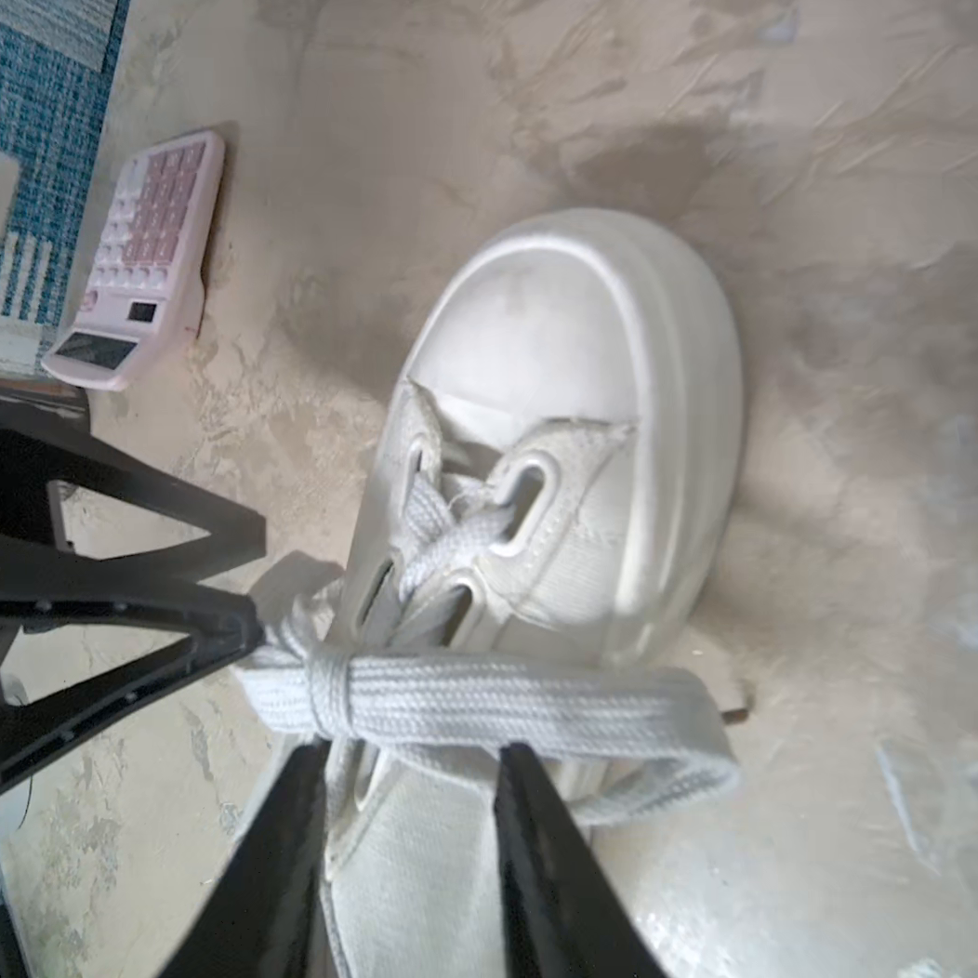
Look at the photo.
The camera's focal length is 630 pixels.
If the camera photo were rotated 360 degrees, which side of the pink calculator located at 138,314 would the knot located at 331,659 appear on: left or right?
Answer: Right
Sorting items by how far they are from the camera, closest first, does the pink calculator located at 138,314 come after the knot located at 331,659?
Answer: Yes
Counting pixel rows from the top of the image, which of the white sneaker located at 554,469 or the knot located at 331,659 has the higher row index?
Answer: The knot
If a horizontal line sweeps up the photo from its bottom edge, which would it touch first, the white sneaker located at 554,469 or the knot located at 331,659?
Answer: The knot
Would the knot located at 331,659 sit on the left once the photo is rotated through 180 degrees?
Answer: No
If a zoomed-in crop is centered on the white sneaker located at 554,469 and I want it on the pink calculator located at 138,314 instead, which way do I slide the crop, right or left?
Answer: Left
